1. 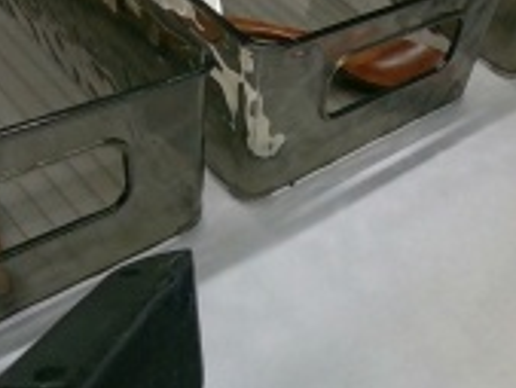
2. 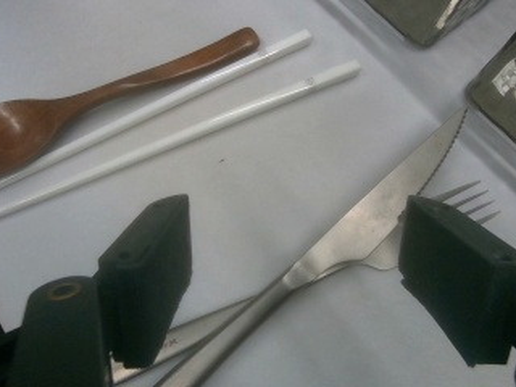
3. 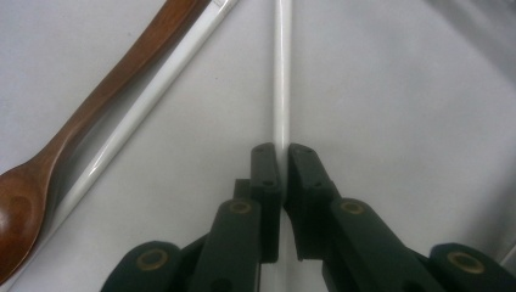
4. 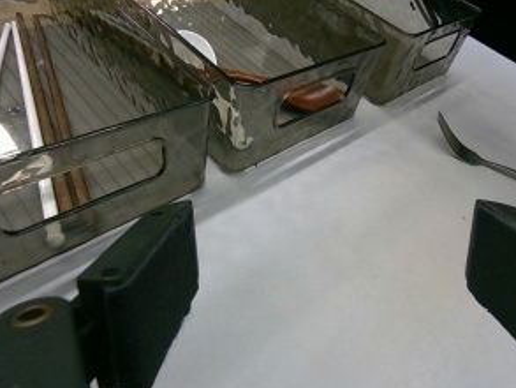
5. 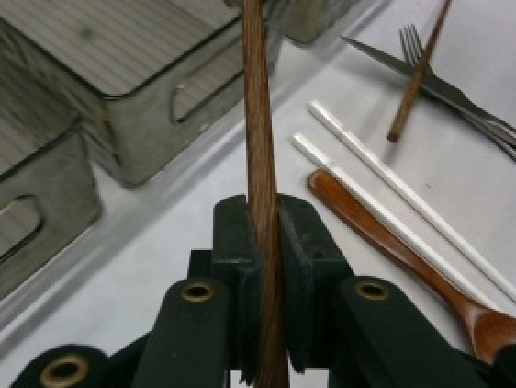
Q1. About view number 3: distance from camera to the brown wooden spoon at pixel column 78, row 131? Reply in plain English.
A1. Looking through the camera, the brown wooden spoon at pixel column 78, row 131 is about 0.111 m away.

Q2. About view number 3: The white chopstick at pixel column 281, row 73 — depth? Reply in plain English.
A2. The range from the camera to the white chopstick at pixel column 281, row 73 is 0.113 m.

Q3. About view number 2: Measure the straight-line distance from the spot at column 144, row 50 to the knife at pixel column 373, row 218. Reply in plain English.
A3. The knife at pixel column 373, row 218 lies at a distance from the spot at column 144, row 50 of about 0.161 m.

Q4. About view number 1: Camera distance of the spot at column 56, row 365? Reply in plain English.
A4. From the lens, the spot at column 56, row 365 is about 0.072 m away.

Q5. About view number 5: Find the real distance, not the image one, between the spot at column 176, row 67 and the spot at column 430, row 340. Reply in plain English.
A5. The distance separating the spot at column 176, row 67 and the spot at column 430, row 340 is roughly 0.162 m.

